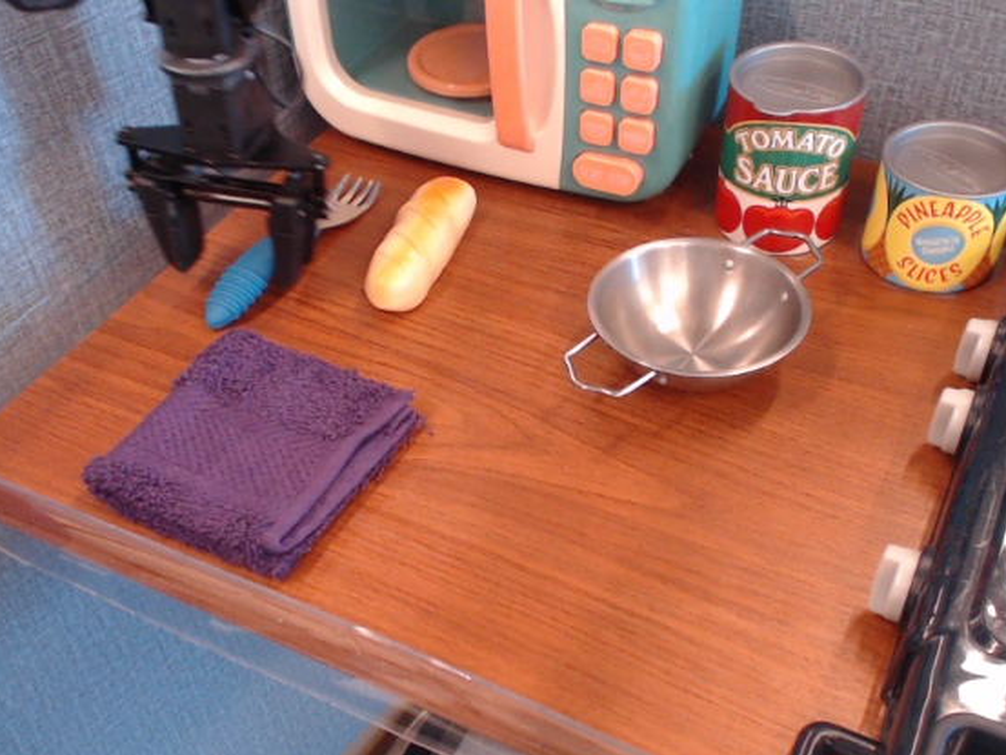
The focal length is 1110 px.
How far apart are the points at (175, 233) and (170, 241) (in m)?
0.005
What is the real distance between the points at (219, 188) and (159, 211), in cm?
3.2
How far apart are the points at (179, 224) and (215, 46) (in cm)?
10.1
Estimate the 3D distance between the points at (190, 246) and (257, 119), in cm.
7.9
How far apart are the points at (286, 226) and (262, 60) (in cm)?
7.6
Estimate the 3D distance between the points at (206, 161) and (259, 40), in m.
0.059
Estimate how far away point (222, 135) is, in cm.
49.5
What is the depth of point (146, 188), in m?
0.518
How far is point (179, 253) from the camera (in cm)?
54.3
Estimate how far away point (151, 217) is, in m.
0.529
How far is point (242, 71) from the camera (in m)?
0.479
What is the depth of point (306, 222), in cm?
52.4
